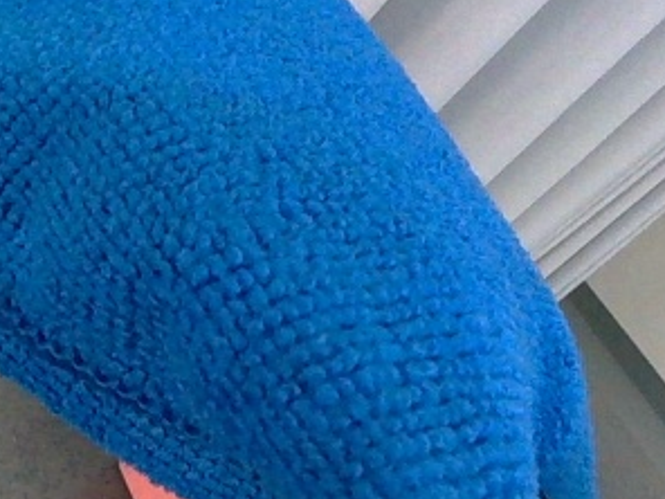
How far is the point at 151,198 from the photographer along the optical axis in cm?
9.3

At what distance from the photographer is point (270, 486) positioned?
0.268ft

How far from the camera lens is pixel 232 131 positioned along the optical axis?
99 millimetres

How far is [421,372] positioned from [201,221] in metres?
0.028

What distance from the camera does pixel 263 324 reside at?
0.258 ft

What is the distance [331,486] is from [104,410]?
0.037m

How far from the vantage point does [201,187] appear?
9.2 cm

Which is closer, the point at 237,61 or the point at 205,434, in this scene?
the point at 205,434

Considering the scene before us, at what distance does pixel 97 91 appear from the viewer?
106mm

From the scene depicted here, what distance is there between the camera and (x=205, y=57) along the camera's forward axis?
113 mm

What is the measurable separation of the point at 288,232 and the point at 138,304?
0.018 metres

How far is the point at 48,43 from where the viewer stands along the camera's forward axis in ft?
0.376

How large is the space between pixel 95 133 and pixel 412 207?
3.7 cm

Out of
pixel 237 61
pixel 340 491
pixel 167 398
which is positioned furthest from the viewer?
pixel 237 61

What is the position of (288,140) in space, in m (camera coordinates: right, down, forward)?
(-0.005, -0.012, 0.099)

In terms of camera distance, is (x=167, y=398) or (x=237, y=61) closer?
(x=167, y=398)

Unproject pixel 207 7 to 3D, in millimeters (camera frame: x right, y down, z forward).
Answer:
(-17, -33, 125)

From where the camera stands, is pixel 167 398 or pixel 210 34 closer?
pixel 167 398

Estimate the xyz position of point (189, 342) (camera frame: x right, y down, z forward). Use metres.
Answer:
(-0.013, 0.009, 0.085)

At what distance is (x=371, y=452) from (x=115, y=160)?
0.152 ft

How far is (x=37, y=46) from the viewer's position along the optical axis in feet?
0.377

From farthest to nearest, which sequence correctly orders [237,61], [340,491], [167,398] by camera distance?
1. [237,61]
2. [167,398]
3. [340,491]
